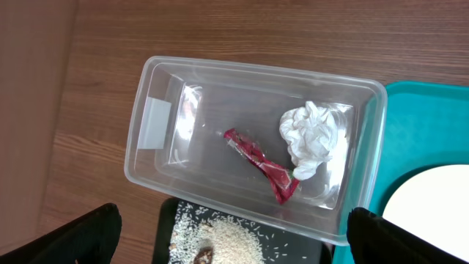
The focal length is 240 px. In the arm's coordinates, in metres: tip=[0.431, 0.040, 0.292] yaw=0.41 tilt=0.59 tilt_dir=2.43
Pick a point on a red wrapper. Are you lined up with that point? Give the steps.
Red wrapper: at (283, 183)
Going straight down, the gripper lands at: (284, 168)
Offset right in the image ≈ 0.000 m
Offset up in the image ≈ -0.023 m
Image right, in the arm's axes = (cos(yaw), sin(yaw)) = (cos(0.41), sin(0.41)) = (0.917, 0.399)
Image up, in the arm's axes = (-sin(yaw), cos(yaw)) = (-0.399, 0.917)
Move = offset right * image right + offset up * image up = 0.000 * (0.917, 0.399) + (-0.023) * (-0.399, 0.917) = (0.009, -0.021) m
Goal = tip + move = (0.431, 0.040) + (0.009, -0.021) = (0.440, 0.019) m
Distance to move = sqrt(0.009^2 + (-0.021)^2) = 0.023 m
Lined up (within 0.02 m)? 0.023 >= 0.02, so no
